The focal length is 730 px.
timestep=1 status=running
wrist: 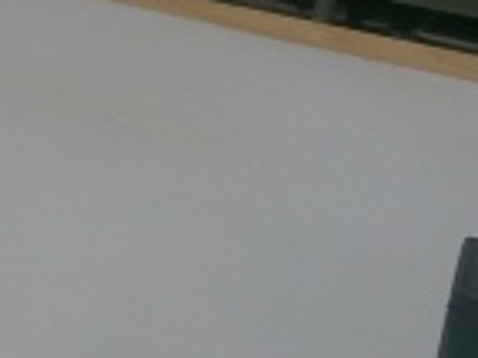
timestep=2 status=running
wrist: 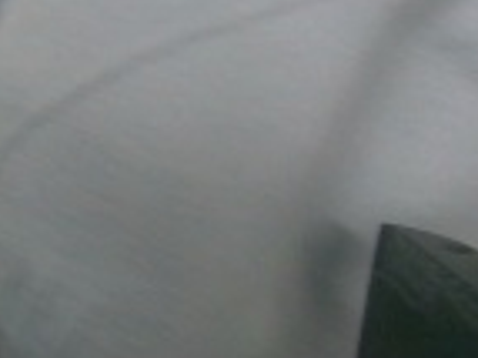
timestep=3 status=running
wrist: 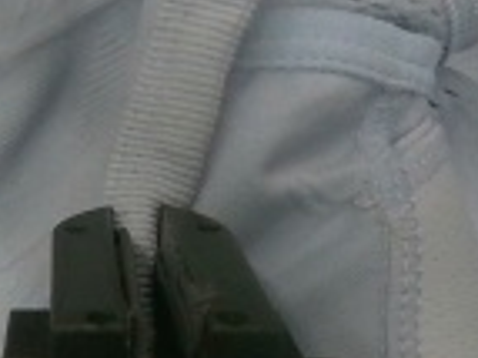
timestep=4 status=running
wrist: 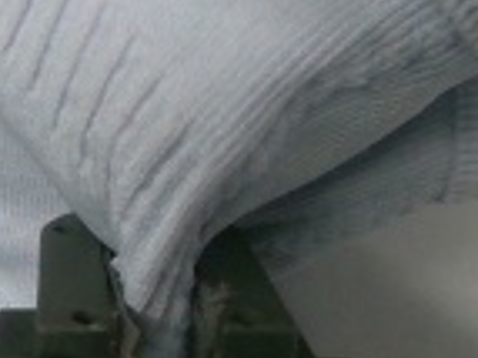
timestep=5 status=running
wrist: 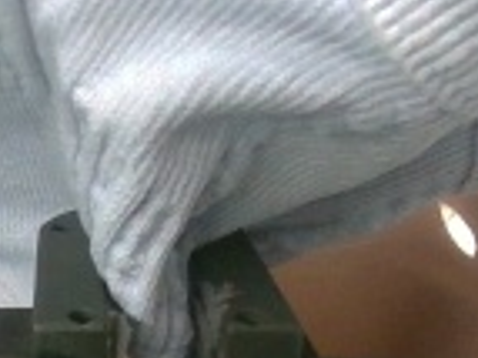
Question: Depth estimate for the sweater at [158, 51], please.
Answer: about 8.3 centimeters

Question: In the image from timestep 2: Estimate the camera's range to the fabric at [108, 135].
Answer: about 13.0 centimeters

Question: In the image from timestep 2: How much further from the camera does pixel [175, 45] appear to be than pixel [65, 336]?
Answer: about 3.3 centimeters

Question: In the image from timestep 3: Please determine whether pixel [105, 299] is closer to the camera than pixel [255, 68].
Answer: yes

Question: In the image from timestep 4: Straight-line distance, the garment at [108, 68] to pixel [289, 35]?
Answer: about 2.2 centimeters

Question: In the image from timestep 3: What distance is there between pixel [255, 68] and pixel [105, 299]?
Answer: about 6.0 centimeters

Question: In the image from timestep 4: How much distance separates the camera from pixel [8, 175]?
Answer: about 10.8 centimeters

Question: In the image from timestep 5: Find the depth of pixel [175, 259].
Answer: about 9.2 centimeters

